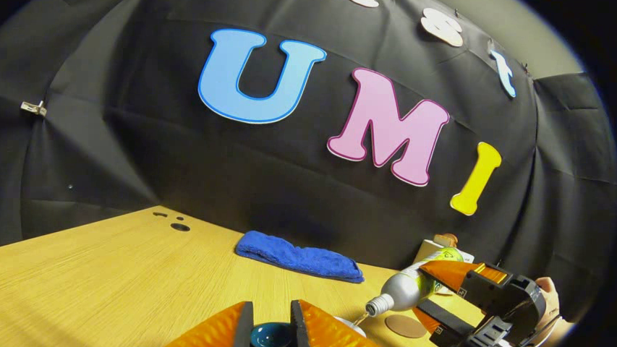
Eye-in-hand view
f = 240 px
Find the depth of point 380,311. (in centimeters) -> 21.4
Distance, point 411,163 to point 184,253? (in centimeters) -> 73.9
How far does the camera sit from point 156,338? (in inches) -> 5.7
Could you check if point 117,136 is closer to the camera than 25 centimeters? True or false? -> False
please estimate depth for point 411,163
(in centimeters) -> 75.0
